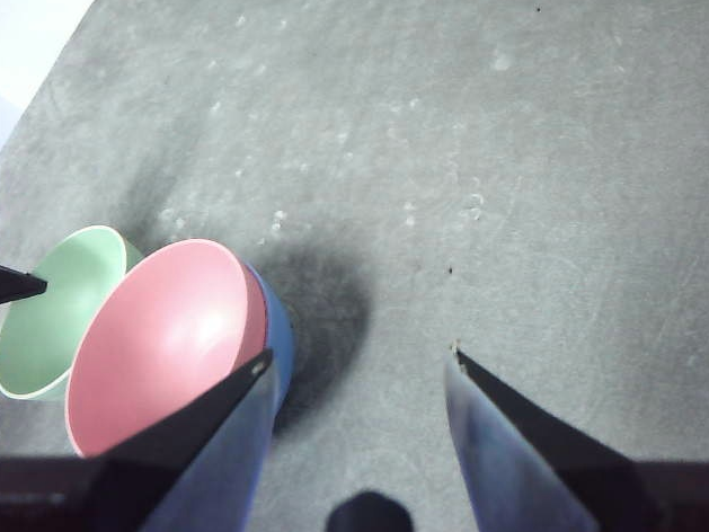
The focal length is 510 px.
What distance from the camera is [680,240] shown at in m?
0.29

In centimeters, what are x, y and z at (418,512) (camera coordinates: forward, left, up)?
(29.3, -3.7, -14.1)

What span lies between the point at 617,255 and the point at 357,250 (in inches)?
7.04

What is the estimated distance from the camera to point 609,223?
1.023 feet

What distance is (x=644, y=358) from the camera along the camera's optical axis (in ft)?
0.89

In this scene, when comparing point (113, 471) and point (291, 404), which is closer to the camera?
point (113, 471)

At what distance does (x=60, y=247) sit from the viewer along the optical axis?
0.46m

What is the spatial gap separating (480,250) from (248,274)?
15.5 cm

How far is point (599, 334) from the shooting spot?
11.34 inches

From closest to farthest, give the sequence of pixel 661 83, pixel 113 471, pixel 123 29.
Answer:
1. pixel 113 471
2. pixel 661 83
3. pixel 123 29

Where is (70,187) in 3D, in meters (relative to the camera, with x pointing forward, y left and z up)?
(0.640, 0.353, 0.098)

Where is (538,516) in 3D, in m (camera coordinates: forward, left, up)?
(0.081, -0.029, -0.040)

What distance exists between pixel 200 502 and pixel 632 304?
0.27m

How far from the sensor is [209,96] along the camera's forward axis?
0.58m

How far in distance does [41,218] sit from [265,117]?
335 mm

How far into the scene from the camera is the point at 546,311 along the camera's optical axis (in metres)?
0.31

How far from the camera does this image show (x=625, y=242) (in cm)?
30.2

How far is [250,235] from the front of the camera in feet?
1.49

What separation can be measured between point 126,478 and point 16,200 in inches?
30.43

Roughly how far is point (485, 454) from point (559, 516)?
2.7cm

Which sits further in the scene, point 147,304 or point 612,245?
point 147,304

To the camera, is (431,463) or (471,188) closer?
(431,463)

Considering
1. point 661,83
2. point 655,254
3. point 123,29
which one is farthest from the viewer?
point 123,29
